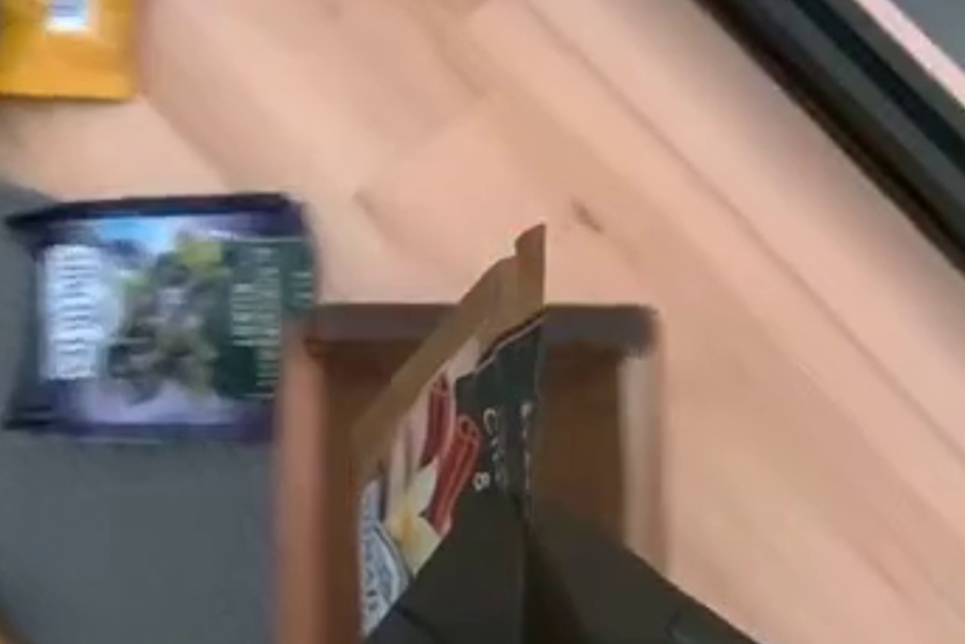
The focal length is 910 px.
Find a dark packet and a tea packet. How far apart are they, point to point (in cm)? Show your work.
Dark packet: pixel (175, 277), depth ≈ 22.7 cm
Tea packet: pixel (445, 431), depth ≈ 12.4 cm
Difference across the image ≈ 7.3 cm
Depth difference = 22.7 - 12.4 = 10.3 cm
Distance = √(difference across the image² + depth difference²) = √(7.3² + 10.3²) = 12.6 cm
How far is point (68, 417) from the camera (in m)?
0.222
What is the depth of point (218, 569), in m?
0.231
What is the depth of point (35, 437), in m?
0.237
